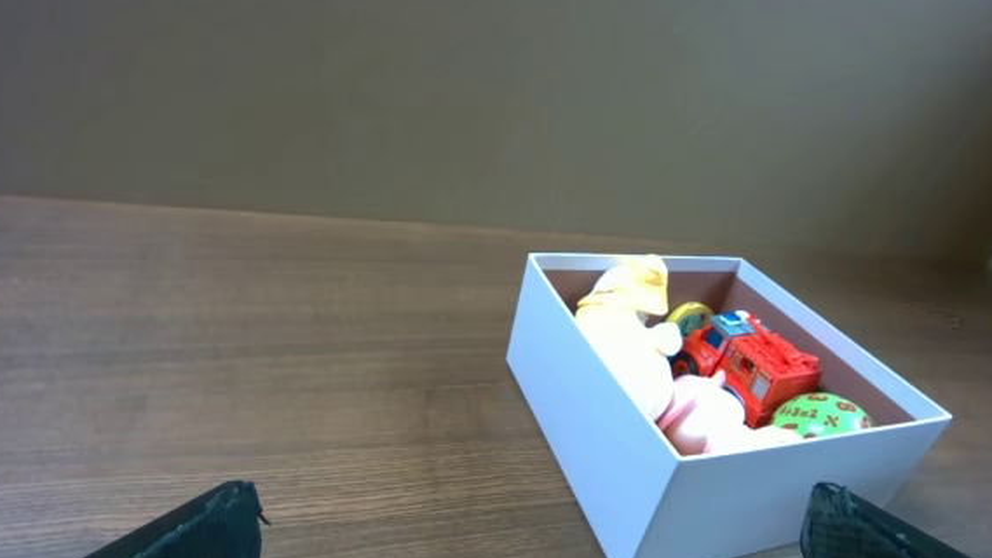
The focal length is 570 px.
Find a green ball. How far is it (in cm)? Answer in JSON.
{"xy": [818, 414], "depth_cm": 33.4}
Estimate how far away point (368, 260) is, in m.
0.527
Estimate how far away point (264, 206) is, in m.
0.570
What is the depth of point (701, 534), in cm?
28.0
